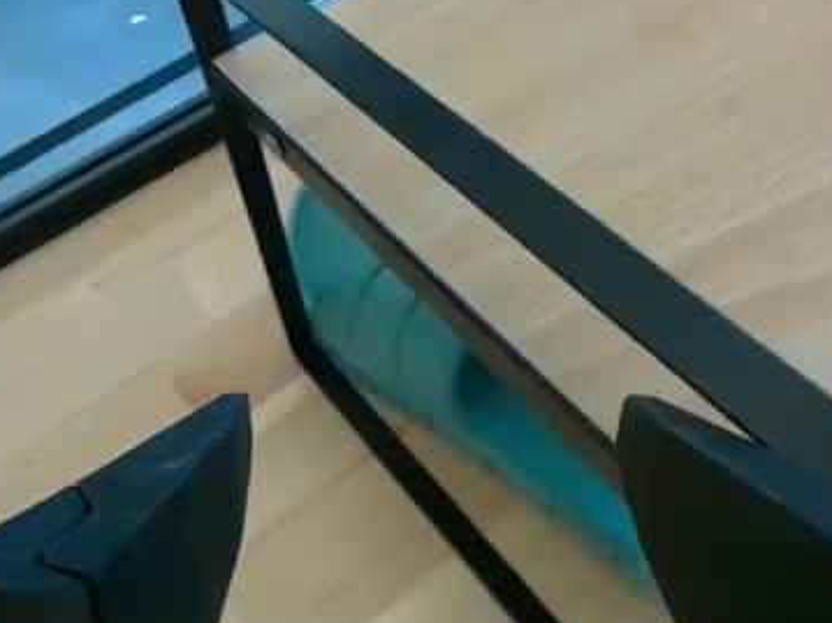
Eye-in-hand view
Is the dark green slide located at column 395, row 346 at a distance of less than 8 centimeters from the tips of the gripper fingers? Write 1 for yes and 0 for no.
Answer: 0
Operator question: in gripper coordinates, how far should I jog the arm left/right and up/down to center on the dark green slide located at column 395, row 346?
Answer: right by 0.8 centimeters and down by 6.3 centimeters
